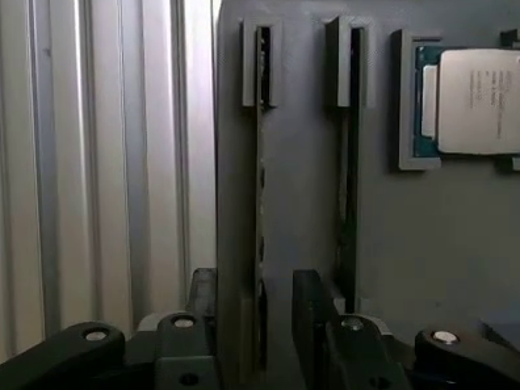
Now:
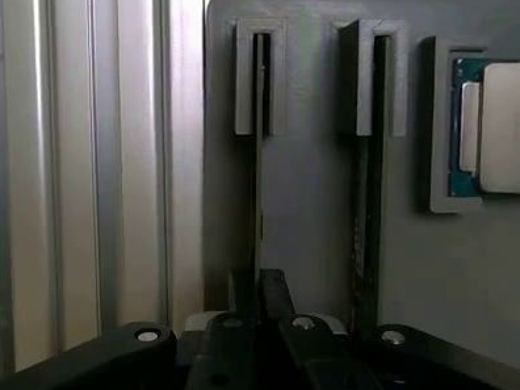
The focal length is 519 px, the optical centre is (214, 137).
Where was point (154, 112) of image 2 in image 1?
[174, 94]
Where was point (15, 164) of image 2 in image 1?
[61, 139]
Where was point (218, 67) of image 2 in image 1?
[225, 57]
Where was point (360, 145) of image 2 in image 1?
[342, 115]
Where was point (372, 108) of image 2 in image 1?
[348, 85]
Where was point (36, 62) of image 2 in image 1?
[77, 55]
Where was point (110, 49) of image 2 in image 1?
[138, 43]
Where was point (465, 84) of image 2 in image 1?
[425, 67]
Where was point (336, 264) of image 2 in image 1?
[324, 215]
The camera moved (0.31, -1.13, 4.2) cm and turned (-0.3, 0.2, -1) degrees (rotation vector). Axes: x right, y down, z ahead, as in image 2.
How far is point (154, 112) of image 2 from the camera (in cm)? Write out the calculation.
Same point in image 1: (174, 94)
Lens distortion: small
Without the rotation = (174, 94) rotated by (0.3, -0.2, 1) degrees = (173, 91)
Parallax in y = 91 − 112 = -21 px
Pixels from centre = 91 − 137 = -46 px
Depth = (focal length × move down − pixels from centre × move ahead) ÷ parallax = (519 × (-1.13) − (-46) × 4.2) ÷ (-21) = (-586.47 − (-193.2)) ÷ (-21) = -393.27 ÷ (-21) = 18.7 cm
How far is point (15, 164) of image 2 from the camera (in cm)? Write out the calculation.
Same point in image 1: (61, 139)
Lens distortion: small
Without the rotation = (61, 139) rotated by (0.3, -0.2, 1) degrees = (59, 134)
Parallax in x = 59 − 15 = 44 px
Pixels from centre = 59 − 214 = -155 px
Depth = (focal length × move right − pixels from centre × move ahead) ÷ parallax = (519 × 0.31 − (-155) × 4.2) ÷ 44 = (160.89 − (-651)) ÷ 44 = 811.89 ÷ 44 = 18.5 cm
